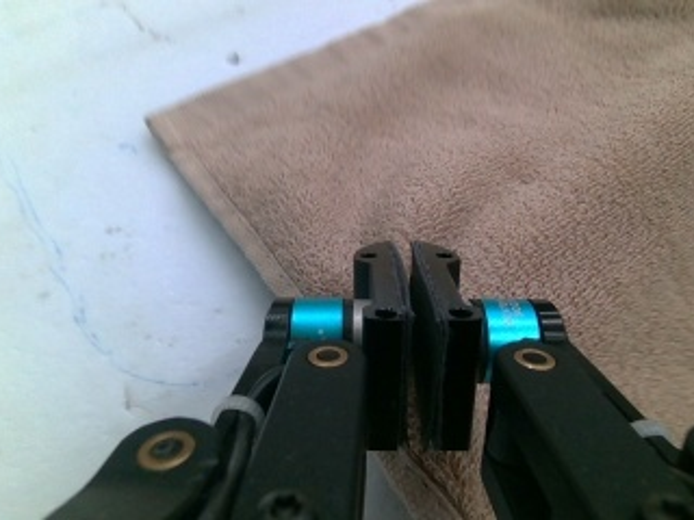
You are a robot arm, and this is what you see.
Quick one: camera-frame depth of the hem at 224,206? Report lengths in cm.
About 14.1 cm.

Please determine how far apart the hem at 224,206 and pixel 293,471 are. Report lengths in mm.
I'd say 103 mm.

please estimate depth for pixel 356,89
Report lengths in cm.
About 17.4 cm.

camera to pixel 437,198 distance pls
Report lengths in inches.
The camera is 5.3 in from pixel 437,198.

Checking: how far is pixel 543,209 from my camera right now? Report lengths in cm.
Estimated at 13.0 cm.

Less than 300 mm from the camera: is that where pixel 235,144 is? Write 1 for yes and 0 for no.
1

